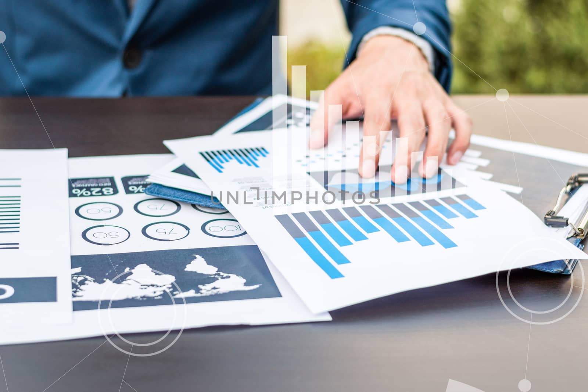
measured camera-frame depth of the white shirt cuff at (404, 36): 0.75 meters
